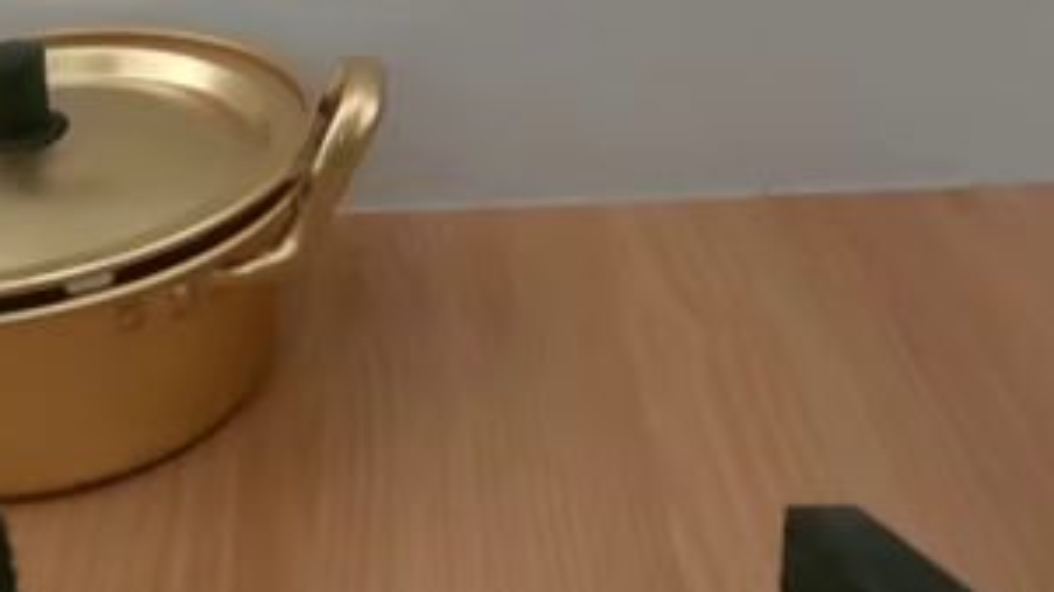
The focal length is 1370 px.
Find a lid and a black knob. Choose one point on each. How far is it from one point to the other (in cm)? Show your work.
Lid: at (26, 162), depth ~ 36.7 cm
Black knob: at (5, 75), depth ~ 36.0 cm
Difference across the image ~ 2.3 cm
Depth difference = 36.7 - 36.0 = 0.7 cm
Distance = sqrt(difference across the image**2 + depth difference**2) = sqrt(2.3**2 + 0.7**2) = 2.4 cm
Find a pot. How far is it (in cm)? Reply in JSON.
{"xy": [19, 250], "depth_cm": 32.4}
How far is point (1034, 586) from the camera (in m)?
0.33
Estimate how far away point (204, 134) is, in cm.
38.4
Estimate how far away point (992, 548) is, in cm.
33.7
